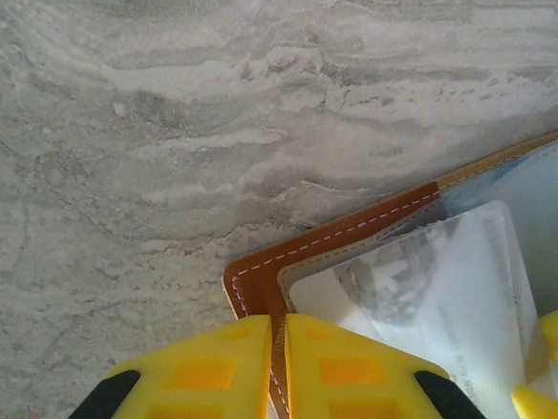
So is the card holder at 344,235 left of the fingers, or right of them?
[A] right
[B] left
[A] right
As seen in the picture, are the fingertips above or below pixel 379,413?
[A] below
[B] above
[B] above
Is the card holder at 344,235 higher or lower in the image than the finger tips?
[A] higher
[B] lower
[A] higher
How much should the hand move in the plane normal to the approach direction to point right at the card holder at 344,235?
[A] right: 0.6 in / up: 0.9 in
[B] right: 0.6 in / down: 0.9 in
[A] right: 0.6 in / up: 0.9 in
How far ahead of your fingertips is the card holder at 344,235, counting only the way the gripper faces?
0.4 in
